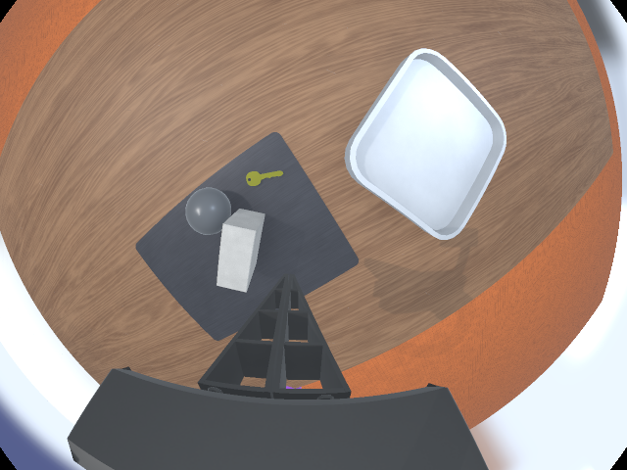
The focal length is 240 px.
The alignment correction needed for the tray seen at (428, 145) in the gripper frame is 183 millimeters to the right and 113 millimeters up.
The alignment correction needed for the ball seen at (208, 211) in the gripper frame is 93 millimeters to the left and 34 millimeters up.
The alignment correction needed for the key seen at (259, 177) in the gripper frame is 45 millimeters to the left and 63 millimeters up.
The alignment correction needed for the surface at (229, 196) in the gripper frame is 85 millimeters to the left and 41 millimeters up.
The alignment correction needed for the surface at (295, 10) in the gripper frame is 2 millimeters to the left and 304 millimeters up.
The alignment correction needed for the surface at (302, 57) in the gripper frame is 8 millimeters to the right and 223 millimeters up.
In the pointing direction, the distance still to close between the jaws and the ball seen at (208, 211) is 85 millimeters.
Measured sideways from the fingers, the position of the box seen at (239, 249) is 54 millimeters to the left.
